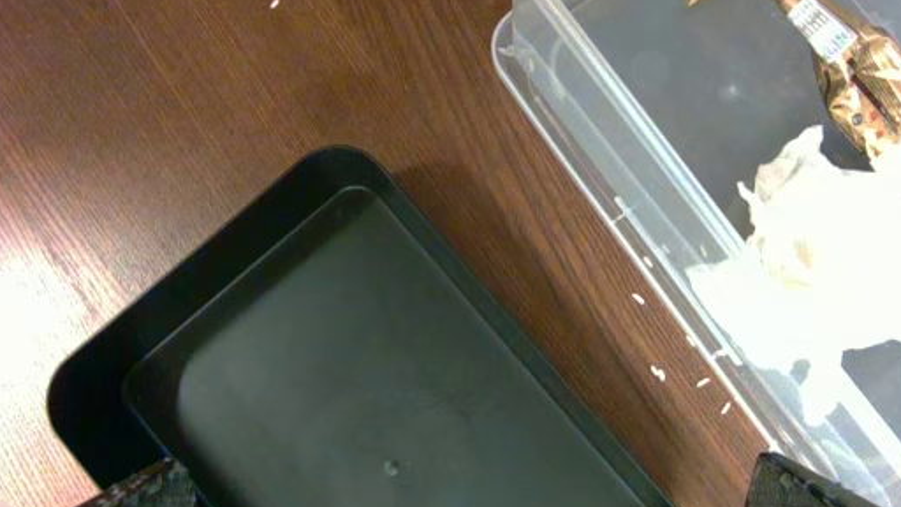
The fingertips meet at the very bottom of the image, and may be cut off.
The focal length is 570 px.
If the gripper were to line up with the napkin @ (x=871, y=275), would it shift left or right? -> right
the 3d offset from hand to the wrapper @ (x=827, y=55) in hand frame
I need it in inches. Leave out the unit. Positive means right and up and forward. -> [6.5, 2.1, 8.4]
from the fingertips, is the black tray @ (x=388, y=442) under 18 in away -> Yep
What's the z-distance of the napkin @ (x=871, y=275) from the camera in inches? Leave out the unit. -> 10.4
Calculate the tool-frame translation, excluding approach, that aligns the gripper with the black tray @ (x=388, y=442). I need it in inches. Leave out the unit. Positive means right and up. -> [-1.8, -5.1]
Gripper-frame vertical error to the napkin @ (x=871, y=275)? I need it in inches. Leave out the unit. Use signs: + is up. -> -1.6
